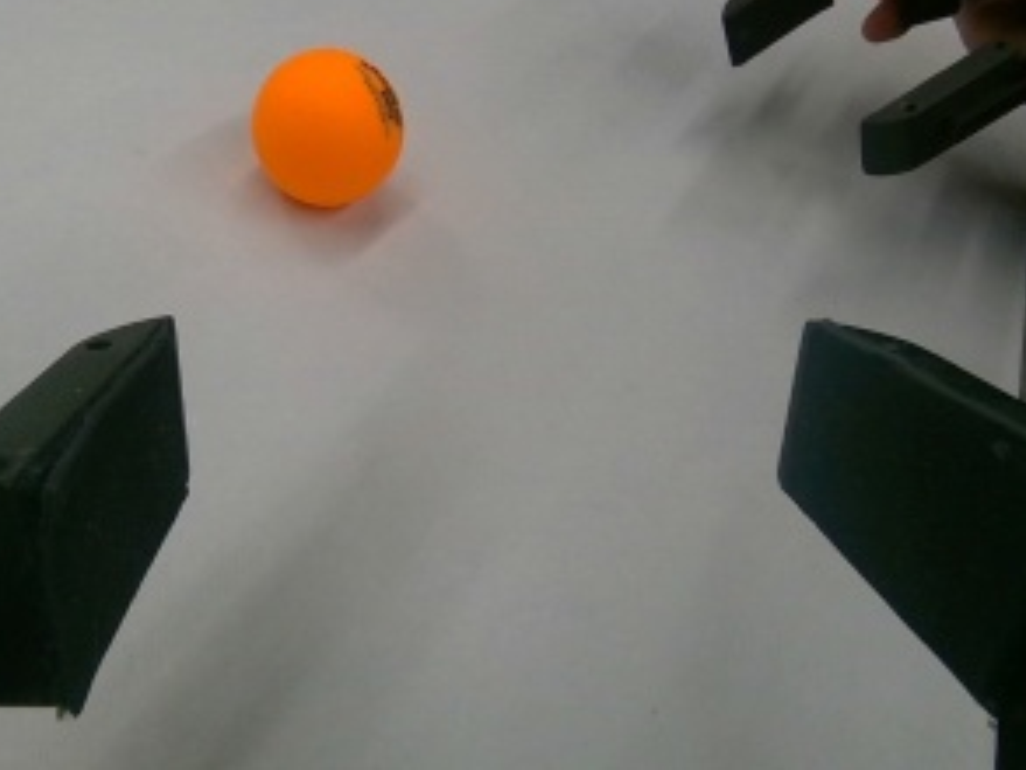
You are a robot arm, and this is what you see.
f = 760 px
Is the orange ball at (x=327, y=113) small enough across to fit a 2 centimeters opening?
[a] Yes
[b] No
[b] No
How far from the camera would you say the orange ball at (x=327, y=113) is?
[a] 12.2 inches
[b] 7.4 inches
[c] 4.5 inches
[b] 7.4 inches
